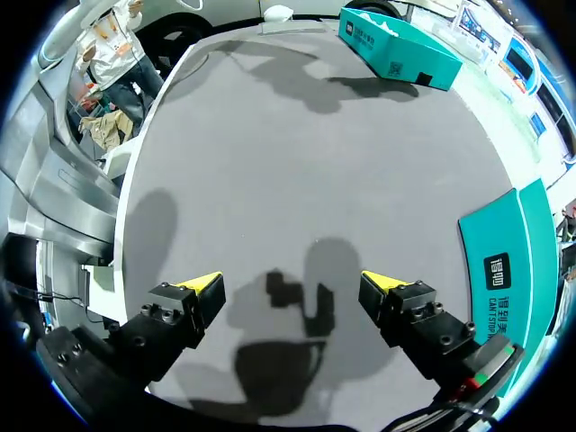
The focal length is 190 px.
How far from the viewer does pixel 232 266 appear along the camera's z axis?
0.237 m

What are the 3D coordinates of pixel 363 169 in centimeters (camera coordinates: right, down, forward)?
(11.2, -5.8, 28.2)

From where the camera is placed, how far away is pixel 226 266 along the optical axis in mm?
237

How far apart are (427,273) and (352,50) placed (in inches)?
25.94

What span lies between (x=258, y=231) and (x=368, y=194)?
0.546 ft

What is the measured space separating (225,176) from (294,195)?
0.375 feet

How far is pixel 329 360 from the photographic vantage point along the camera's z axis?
18.6 cm

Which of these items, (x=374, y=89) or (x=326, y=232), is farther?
(x=374, y=89)

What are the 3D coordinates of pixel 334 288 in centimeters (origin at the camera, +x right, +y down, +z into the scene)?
(5.4, 10.4, 22.3)

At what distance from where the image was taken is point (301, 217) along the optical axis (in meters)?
0.258

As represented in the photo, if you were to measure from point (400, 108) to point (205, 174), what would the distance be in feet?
1.389

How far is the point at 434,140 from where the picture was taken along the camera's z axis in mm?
305

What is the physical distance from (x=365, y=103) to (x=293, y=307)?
39.9 cm

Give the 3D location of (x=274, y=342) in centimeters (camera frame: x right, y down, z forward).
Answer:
(-2.3, 17.4, 19.9)

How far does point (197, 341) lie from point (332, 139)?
32.0 cm

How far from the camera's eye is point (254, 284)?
0.749ft

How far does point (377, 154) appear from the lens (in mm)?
292

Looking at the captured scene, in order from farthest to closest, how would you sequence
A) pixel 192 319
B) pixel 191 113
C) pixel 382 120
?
pixel 191 113 → pixel 382 120 → pixel 192 319

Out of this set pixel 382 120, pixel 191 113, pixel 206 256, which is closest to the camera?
pixel 206 256

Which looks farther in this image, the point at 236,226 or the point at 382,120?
the point at 382,120

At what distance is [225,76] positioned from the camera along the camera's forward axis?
0.402 m

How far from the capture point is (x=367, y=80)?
0.376 m

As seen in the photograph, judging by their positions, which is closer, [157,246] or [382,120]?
[157,246]
